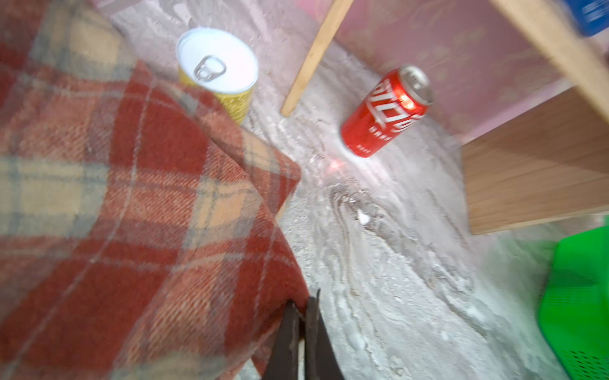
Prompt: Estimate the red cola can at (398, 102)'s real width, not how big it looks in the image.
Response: ~2.4in

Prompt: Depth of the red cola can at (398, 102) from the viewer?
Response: ~9.5in

